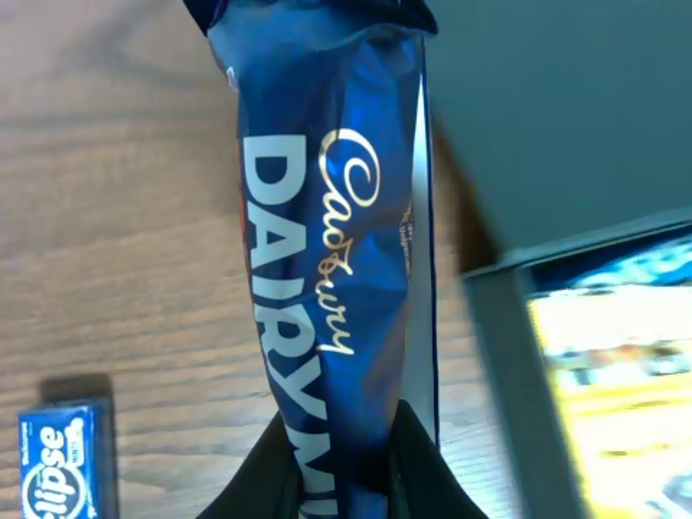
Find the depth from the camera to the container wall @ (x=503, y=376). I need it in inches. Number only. 9.7
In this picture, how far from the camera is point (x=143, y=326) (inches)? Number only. 10.1
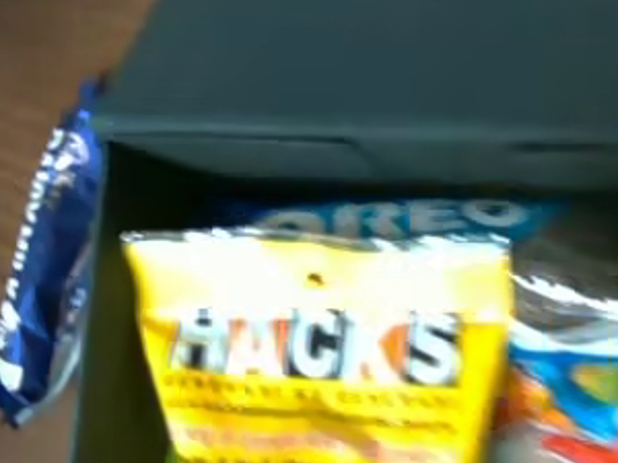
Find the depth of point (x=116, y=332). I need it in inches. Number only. 8.0
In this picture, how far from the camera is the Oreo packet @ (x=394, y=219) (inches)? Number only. 7.3
